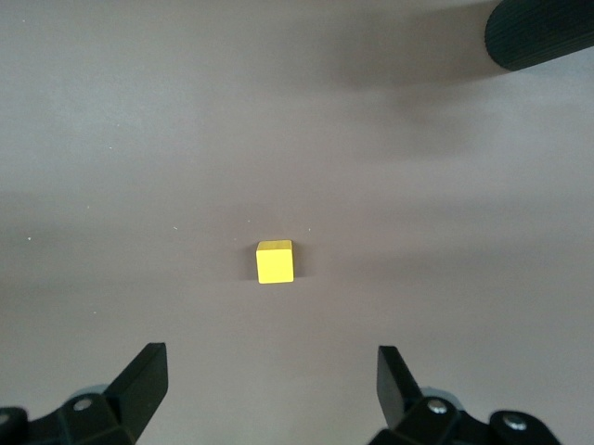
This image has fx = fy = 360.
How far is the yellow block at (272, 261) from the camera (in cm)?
50.4
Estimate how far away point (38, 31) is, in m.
0.48
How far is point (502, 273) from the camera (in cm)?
56.5
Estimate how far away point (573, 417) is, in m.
0.63
